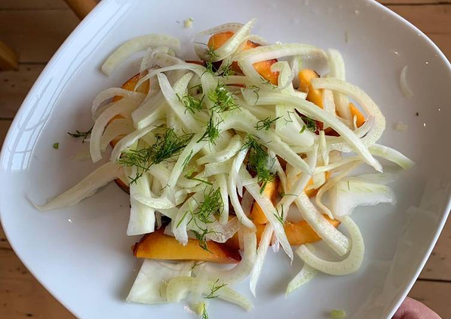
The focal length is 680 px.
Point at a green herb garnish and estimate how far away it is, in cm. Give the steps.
Pixel: (155, 152)
Endpoints: (122, 165), (193, 133)
Size in the image = √((193 - 122)² + (165 - 133)²) = 78 px
Physical size ≈ 4.1 cm
Depth = focal length × physical size / size in the image = 680 × 4.1 / 78 = 35.7 cm
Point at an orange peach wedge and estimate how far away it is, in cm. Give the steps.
Pixel: (292, 232)
Endpoints: (226, 242), (339, 224)
Size in the image = √((339 - 226)² + (242 - 224)²) = 114 px
Physical size ≈ 6.3 cm
Depth = focal length × physical size / size in the image = 680 × 6.3 / 114 = 37.6 cm
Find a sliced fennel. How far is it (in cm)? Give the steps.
Pixel: (188, 282)
Endpoints: (167, 285), (251, 303)
Size in the image = √((251 - 167)² + (303 - 285)²) = 86 px
Physical size ≈ 4.7 cm
Depth = focal length × physical size / size in the image = 680 × 4.7 / 86 = 37.2 cm
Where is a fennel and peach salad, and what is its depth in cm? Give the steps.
Pixel: (233, 163)
Endpoints: (35, 205), (411, 163)
Size in the image = √((411 - 35)² + (205 - 163)²) = 378 px
Physical size ≈ 20.5 cm
Depth = focal length × physical size / size in the image = 680 × 20.5 / 378 = 36.9 cm
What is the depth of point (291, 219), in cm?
37.7
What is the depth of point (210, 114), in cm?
35.5
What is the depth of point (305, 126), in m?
0.360
